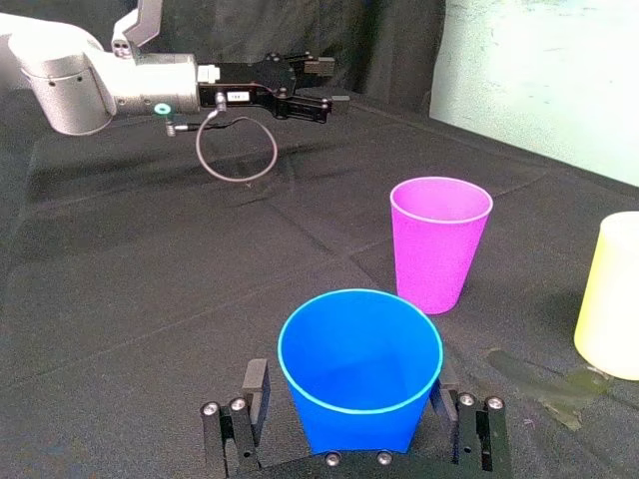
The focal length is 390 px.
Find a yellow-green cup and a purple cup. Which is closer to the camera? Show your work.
Yellow-green cup: pixel (606, 333), depth ≈ 22.0 cm
Purple cup: pixel (435, 264), depth ≈ 24.7 cm
Depths: 22.0 < 24.7
Answer: yellow-green cup
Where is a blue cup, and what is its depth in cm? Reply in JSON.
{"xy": [360, 353], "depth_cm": 19.0}
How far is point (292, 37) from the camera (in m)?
0.789
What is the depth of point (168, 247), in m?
0.367
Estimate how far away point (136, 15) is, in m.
0.326
